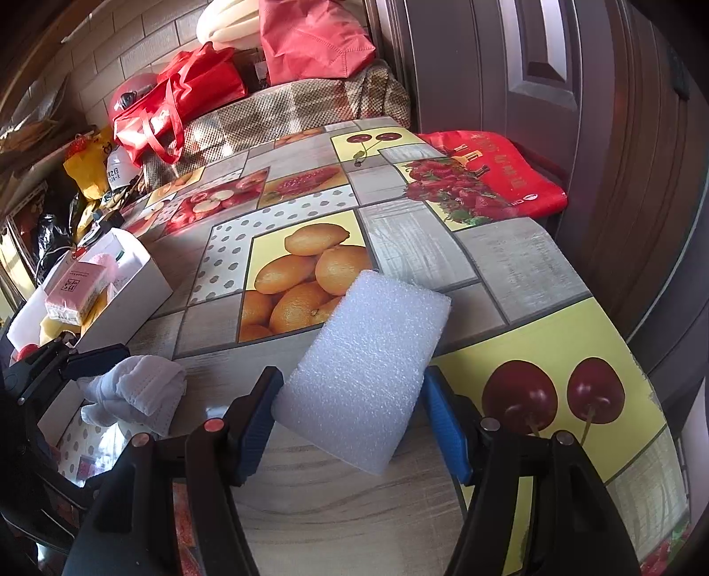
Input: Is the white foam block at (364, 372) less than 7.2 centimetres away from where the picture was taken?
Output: No
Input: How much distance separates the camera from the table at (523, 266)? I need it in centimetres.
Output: 15.2
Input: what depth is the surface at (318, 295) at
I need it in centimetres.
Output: 17.6
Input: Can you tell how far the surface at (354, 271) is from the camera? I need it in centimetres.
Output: 18.3
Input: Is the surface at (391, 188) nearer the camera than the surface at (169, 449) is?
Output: No
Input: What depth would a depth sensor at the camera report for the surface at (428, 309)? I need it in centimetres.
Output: 12.6
